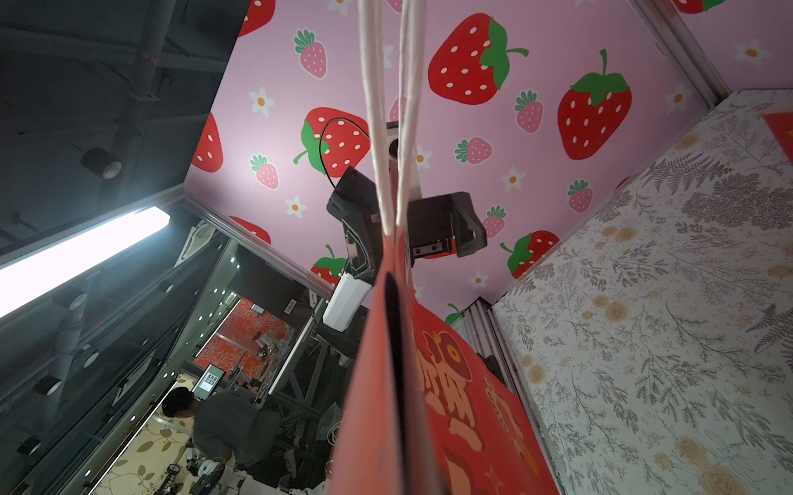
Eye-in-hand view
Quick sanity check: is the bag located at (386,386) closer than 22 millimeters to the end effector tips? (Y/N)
N

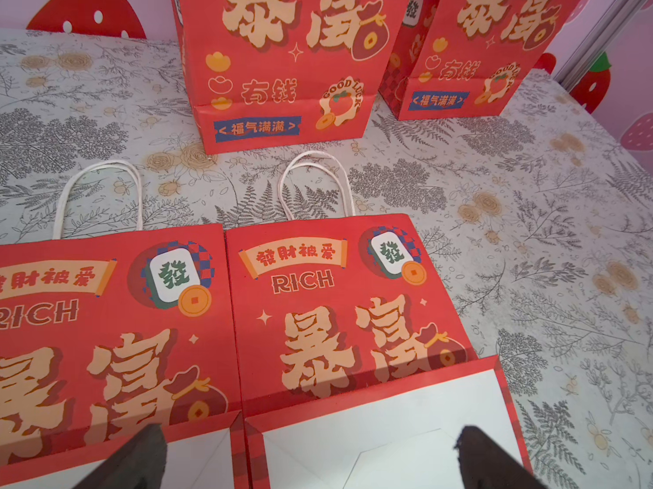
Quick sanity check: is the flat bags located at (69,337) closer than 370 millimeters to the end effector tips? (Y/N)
Y

